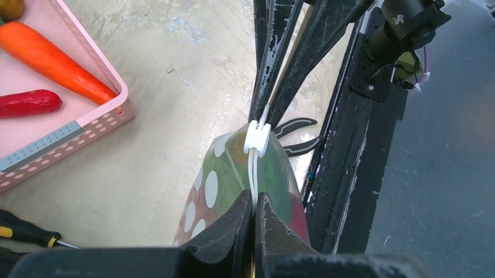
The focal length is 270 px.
<question>What's the distance between the gripper's fingertips and the carrot located at <24, 44>? No need to be exact.</question>
<answer>39 cm</answer>
<question>Does the pink basket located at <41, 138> lie closer than 60 cm to the tips of the claw? Return a boolean.</question>
<answer>true</answer>
